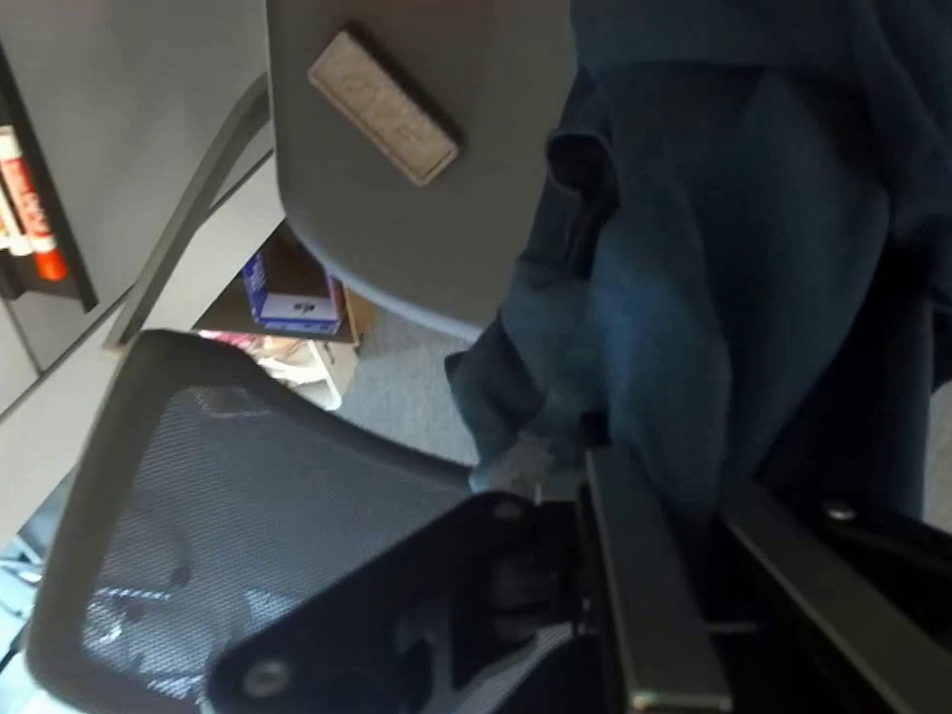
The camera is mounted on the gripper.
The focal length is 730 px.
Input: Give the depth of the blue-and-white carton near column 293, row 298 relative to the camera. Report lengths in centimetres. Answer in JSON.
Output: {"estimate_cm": 150.2}
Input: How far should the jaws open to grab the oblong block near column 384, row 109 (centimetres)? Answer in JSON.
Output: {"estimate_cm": 6.0}
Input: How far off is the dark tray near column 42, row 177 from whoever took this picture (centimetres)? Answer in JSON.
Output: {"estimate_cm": 52.5}
